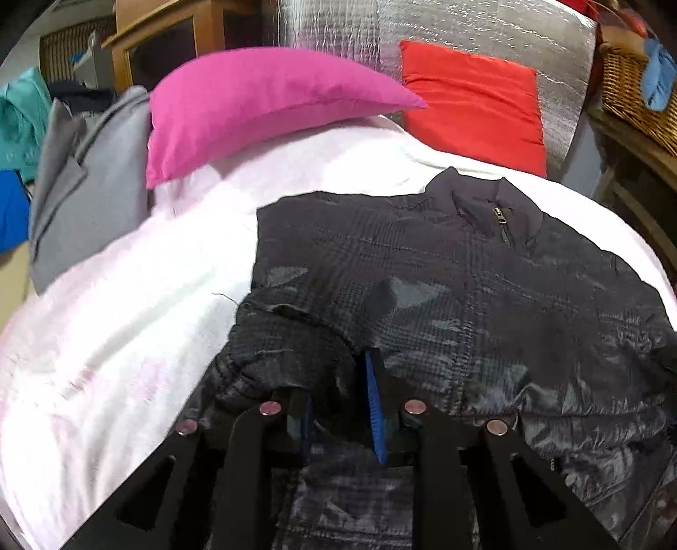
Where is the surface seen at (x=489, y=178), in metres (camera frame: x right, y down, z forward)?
(0.264, -0.172, 0.402)

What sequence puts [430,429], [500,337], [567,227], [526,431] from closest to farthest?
[430,429], [526,431], [500,337], [567,227]

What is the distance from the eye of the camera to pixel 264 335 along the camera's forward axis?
0.14m

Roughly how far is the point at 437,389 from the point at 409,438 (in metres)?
0.06

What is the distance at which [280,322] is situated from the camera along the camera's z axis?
0.470 feet

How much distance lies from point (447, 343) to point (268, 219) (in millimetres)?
180

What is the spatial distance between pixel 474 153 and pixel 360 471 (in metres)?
0.62

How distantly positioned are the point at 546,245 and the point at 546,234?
27 mm

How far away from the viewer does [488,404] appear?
0.11 m

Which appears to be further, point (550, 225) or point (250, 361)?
point (550, 225)

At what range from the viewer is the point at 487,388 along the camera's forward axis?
117 mm

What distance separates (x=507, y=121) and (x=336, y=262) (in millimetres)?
643

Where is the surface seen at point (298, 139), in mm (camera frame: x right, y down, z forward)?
(-59, -202, 365)

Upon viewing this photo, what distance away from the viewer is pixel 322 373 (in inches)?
4.66

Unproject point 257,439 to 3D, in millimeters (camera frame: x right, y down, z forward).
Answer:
(-22, 45, 62)

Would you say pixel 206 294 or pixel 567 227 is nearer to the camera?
pixel 206 294

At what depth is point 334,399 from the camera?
11.4 centimetres

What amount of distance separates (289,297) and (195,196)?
32.4 cm

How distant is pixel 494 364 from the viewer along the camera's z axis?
0.12m

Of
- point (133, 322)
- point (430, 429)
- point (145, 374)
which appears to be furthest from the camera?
point (133, 322)

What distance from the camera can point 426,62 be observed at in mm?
531

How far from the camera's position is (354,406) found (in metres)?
0.12
